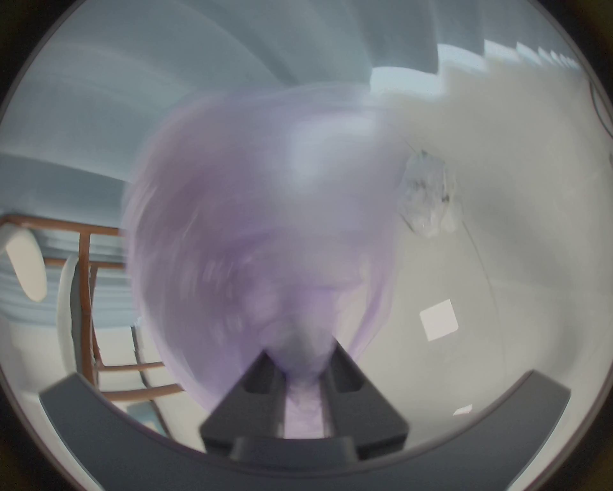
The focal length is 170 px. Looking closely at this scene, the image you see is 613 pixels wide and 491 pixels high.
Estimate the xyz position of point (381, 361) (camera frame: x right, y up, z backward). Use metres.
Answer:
(0.122, -0.190, -0.221)

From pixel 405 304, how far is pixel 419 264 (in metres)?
0.065

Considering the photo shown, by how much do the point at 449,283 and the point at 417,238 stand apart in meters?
0.086

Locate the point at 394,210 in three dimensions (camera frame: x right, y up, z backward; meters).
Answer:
(0.141, 0.056, -0.242)

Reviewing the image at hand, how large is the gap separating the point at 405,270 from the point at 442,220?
0.092m

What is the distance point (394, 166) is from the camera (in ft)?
0.781

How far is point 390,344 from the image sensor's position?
22.0 cm

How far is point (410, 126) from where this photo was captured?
24.2cm

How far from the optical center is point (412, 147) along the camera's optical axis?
0.241m

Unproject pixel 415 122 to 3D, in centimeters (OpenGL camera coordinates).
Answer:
(21.1, 23.6, -23.5)

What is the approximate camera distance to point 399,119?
249mm

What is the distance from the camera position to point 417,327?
21.2 centimetres

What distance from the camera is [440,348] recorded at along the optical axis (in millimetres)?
183

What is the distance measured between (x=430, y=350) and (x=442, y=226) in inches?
7.49

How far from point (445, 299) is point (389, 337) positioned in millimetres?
104

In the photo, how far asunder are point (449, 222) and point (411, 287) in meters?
0.109

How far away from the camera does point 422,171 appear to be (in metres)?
0.168

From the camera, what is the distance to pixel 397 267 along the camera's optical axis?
0.777 ft
